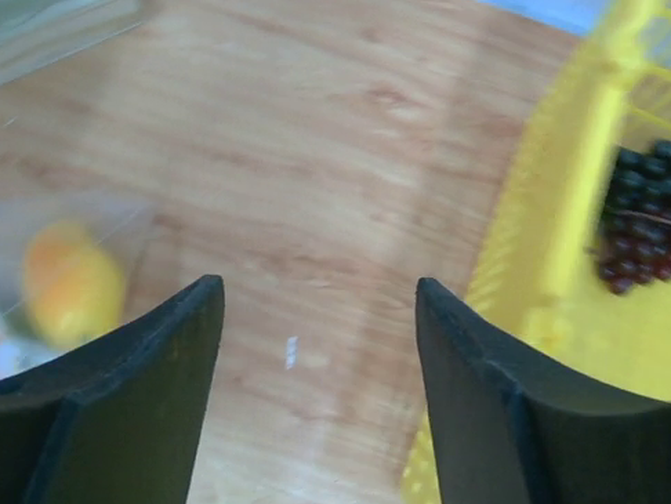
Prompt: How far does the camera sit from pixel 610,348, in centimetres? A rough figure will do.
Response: 49 cm

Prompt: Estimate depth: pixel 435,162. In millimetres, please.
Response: 508 mm

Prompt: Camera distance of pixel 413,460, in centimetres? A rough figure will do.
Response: 42 cm

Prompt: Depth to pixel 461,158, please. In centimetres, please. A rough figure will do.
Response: 51 cm

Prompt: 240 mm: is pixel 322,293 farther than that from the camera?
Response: yes

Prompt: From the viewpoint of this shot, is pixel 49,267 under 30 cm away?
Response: no

